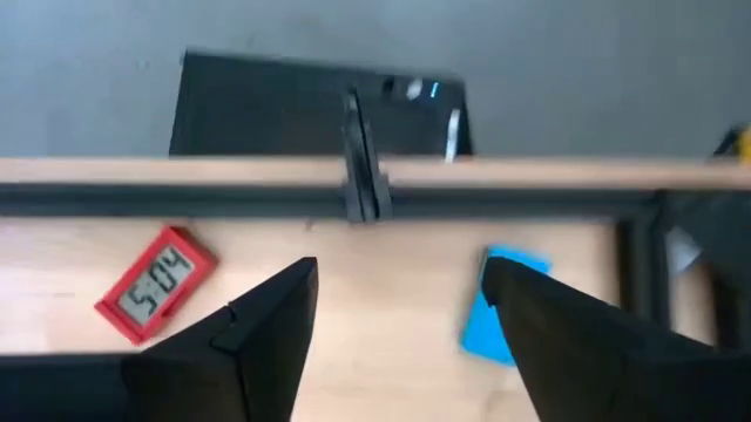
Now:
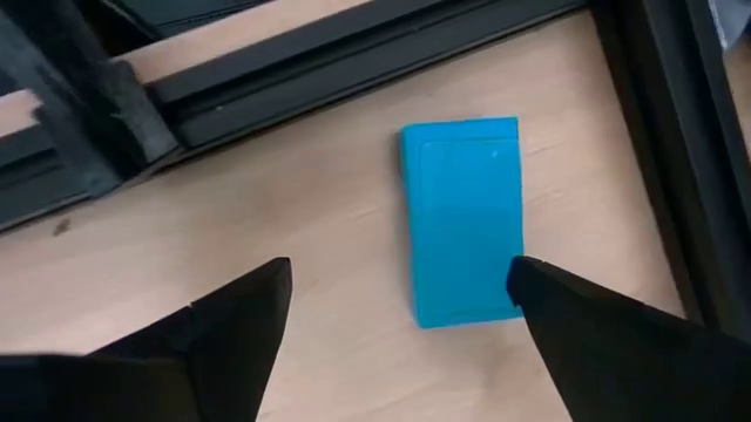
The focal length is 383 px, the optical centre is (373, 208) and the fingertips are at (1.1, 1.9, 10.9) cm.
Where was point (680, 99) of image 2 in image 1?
[643, 286]
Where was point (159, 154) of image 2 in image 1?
[383, 215]
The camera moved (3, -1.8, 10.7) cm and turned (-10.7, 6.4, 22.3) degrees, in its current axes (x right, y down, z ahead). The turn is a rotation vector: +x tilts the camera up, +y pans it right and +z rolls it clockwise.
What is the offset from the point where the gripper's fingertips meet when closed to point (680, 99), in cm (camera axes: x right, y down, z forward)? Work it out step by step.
In image 1: (643, 286)
Lens distortion: small
Corrected for the turn = (643, 286) rotated by (10.7, -6.4, -22.3) degrees = (580, 120)
Disparity in x = 580 − 680 = -100 px
Pixels from centre = 580 − 373 = 207 px
Depth = (focal length × move right − pixels from centre × move ahead) / disparity = (383 × 3 − 207 × 10.7) / (-100) = (1149 − 2214.9) / (-100) = -1065.9 / (-100) = 10.7 cm
Right of the camera = (x − centre x) × depth / focal length = (680 − 373) × 10.7 / 383 = 8.6 cm
Down from the camera = (y − centre y) × depth / focal length = (99 − 208) × 10.7 / 383 = -3.0 cm
From the fingertips = (right, down, depth) − fingertips = (8.6, -3.0, 10.7) − (1.1, 1.9, 10.9) = (7.5, -4.9, -0.2) cm
Between the fingers? no
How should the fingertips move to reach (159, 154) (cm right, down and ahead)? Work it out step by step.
In image 1: (383, 215)
Lens distortion: small
Corrected for the turn = (383, 215) rotated by (10.7, -6.4, -22.3) degrees = (329, 148)
Disparity in x = 329 − 159 = 170 px
Pixels from centre = 329 − 373 = -44 px
Depth = (focal length × move right − pixels from centre × move ahead) / disparity = (383 × 3 − (-44) × 10.7) / 170 = (1149 − (-470.8)) / 170 = 1619.8 / 170 = 9.5 cm
Right of the camera = (x − centre x) × depth / focal length = (159 − 373) × 9.5 / 383 = -5.3 cm
Down from the camera = (y − centre y) × depth / focal length = (154 − 208) × 9.5 / 383 = -1.3 cm
From the fingertips = (right, down, depth) − fingertips = (-5.3, -1.3, 9.5) − (1.1, 1.9, 10.9) = (-6.4, -3.2, -1.4) cm
Between the fingers? no
